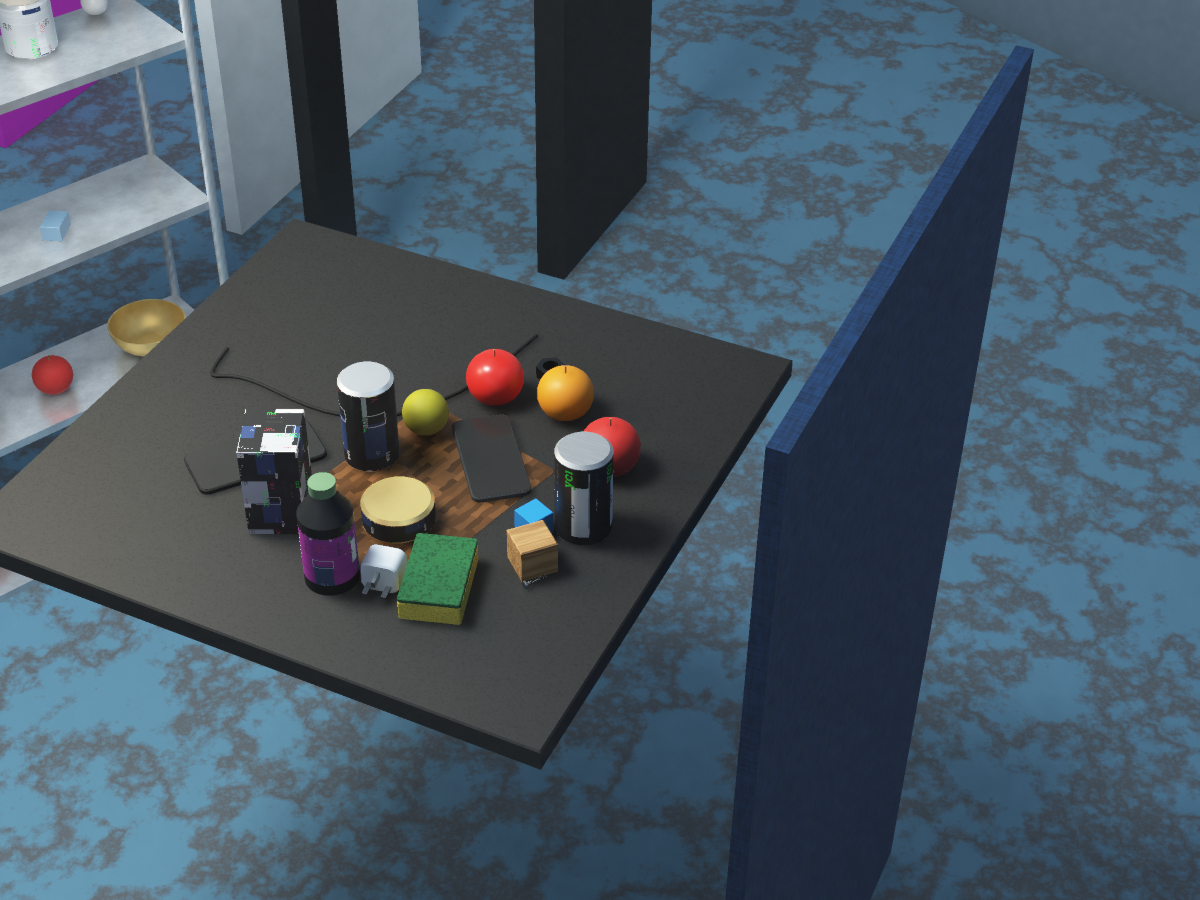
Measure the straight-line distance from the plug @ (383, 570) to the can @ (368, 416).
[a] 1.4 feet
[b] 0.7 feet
[b] 0.7 feet
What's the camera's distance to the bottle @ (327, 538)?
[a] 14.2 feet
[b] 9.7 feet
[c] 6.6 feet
[c] 6.6 feet
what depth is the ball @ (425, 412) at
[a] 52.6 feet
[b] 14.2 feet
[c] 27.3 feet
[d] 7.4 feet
[d] 7.4 feet
